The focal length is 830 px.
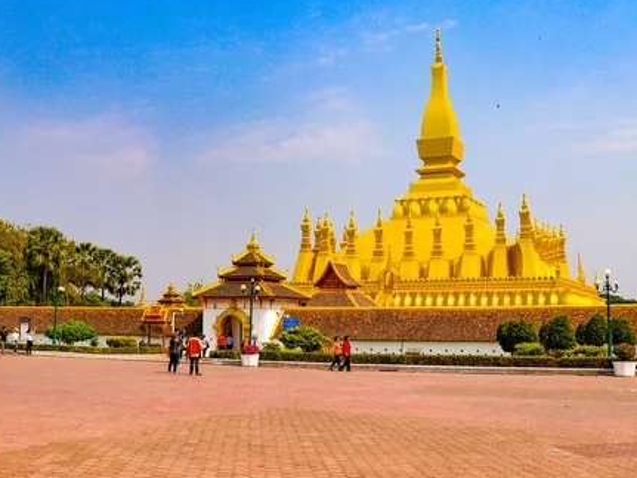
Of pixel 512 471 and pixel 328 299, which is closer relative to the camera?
pixel 512 471

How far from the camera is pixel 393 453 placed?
33.5 ft

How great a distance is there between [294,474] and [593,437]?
5135 millimetres

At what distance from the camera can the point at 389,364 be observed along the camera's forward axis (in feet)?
105

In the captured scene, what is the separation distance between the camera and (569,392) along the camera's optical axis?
66.6 feet

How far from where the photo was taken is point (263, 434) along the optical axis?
12.0m

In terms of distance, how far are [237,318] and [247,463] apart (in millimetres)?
32533

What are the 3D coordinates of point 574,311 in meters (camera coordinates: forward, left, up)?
(39.33, -12.21, -3.46)

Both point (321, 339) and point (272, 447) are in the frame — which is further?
point (321, 339)

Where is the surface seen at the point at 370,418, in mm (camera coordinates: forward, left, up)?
(14340, -899, -3104)

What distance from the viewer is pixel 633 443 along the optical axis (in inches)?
439

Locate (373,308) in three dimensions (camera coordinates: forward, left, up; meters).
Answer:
(42.52, -2.82, -3.58)

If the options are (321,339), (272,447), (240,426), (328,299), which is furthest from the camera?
(328,299)

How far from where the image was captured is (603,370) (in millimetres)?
28980

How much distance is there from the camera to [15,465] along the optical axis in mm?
9007

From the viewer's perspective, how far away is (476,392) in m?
20.4

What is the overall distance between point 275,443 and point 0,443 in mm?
3523

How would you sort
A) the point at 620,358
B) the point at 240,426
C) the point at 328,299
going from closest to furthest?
the point at 240,426
the point at 620,358
the point at 328,299

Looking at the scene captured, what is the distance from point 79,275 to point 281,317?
42.3 m

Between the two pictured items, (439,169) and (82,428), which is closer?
(82,428)

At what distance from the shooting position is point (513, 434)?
1208 cm

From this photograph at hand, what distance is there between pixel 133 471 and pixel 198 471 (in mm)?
676

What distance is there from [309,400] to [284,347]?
21.0 meters
